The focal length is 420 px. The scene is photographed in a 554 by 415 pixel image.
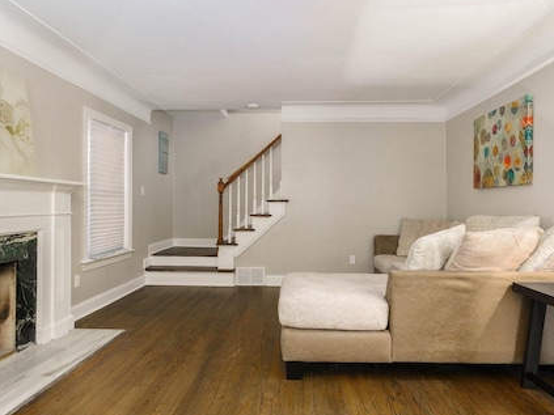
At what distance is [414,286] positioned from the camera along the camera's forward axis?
256 centimetres

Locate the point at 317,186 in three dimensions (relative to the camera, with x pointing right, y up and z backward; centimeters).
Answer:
(56, 29, -565)

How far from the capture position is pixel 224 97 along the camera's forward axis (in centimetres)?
517

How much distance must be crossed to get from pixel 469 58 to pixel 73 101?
3.63 m

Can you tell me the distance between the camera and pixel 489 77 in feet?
13.5

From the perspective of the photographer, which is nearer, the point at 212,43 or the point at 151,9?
the point at 151,9

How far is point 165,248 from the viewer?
6715mm

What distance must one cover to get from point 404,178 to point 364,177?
0.53 meters

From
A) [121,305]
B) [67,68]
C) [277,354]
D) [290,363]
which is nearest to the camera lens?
[290,363]

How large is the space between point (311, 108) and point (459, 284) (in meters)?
3.59

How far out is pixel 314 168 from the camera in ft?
18.5

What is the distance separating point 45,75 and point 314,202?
3.41 metres

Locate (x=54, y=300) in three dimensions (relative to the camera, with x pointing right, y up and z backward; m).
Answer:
(-1.78, -0.74, -3.43)

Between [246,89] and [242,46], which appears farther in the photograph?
[246,89]

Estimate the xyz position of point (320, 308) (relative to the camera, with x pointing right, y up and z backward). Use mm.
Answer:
(276, -633, -2627)

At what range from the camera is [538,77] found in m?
3.35

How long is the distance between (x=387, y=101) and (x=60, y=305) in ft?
13.9

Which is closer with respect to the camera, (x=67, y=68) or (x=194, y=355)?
(x=194, y=355)

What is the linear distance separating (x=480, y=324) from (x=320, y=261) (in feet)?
10.4

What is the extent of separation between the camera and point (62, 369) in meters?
2.78

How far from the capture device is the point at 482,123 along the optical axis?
173 inches

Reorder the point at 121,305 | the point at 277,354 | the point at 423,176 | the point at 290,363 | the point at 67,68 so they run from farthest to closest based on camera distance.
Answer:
the point at 423,176 → the point at 121,305 → the point at 67,68 → the point at 277,354 → the point at 290,363

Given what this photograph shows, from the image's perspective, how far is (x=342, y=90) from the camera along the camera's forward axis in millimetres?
4793
